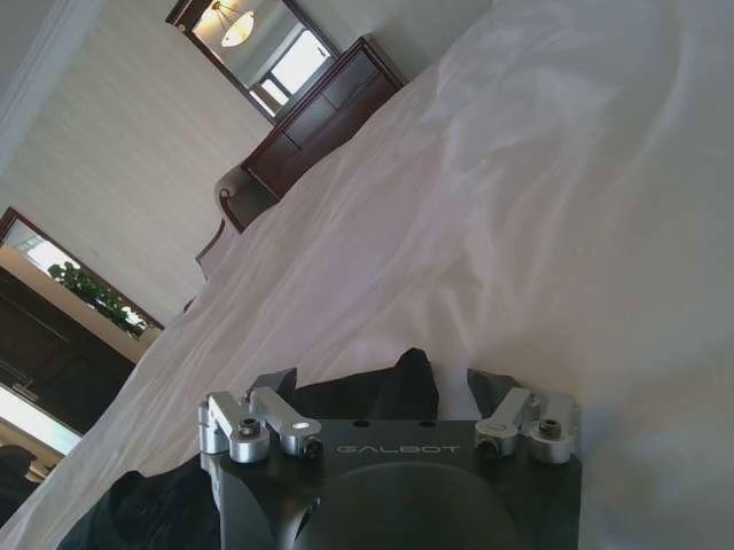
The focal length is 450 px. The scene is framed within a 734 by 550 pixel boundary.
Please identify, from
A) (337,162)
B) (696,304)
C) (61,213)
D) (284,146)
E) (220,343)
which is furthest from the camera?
(61,213)

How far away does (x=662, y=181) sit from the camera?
0.595 feet

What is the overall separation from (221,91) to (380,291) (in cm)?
335.7

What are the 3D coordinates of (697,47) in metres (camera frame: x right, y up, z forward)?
(0.184, 0.127, 0.245)

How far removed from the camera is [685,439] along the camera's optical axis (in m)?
0.112

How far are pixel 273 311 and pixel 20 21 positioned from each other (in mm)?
3535

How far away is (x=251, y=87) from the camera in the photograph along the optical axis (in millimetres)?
3180

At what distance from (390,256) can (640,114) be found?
0.202m

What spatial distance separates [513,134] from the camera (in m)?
0.357

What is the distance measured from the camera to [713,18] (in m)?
0.261

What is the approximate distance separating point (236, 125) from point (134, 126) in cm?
81.2

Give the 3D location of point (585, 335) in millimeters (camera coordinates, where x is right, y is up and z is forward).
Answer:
(79, -20, 158)

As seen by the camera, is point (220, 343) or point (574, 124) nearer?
point (574, 124)

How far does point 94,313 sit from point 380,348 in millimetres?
5357

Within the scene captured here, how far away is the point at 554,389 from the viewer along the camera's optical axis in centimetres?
15.4

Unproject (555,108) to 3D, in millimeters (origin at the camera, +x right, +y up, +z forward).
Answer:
(143, 126, 330)

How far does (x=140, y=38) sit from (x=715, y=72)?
3.714 metres

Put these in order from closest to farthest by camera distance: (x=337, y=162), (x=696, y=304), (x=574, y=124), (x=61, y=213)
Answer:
(x=696, y=304), (x=574, y=124), (x=337, y=162), (x=61, y=213)

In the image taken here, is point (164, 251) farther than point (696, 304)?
Yes

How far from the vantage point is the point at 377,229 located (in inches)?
17.55

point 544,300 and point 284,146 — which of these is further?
point 284,146

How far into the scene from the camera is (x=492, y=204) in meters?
0.297

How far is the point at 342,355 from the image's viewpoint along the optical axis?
0.311m
